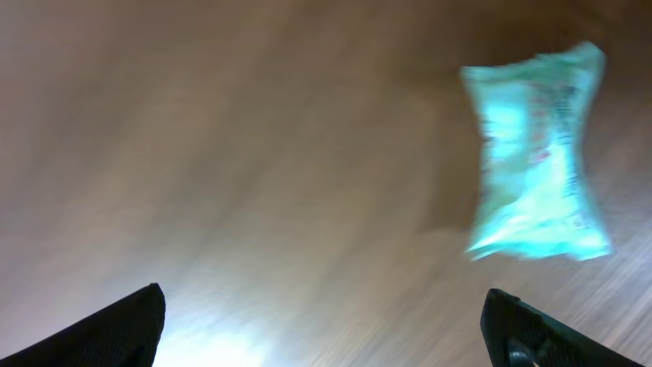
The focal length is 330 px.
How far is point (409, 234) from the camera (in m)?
0.23
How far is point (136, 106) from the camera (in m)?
0.25
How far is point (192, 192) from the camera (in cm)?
24.9
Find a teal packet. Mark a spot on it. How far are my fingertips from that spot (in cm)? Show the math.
Where the fingertips would meet: pixel (322, 303), depth ≈ 9.5 cm
Teal packet: pixel (537, 217), depth ≈ 17.9 cm
Ahead = object depth − fingertip depth = 17.9 − 9.5 = 8.4 cm
Right of the fingertips ≈ 11.7 cm
Down from the fingertips ≈ -1.6 cm
Distance = √(ahead² + right² + down²) = √(8.4² + 11.7² + (-1.6)²) = 14.5 cm
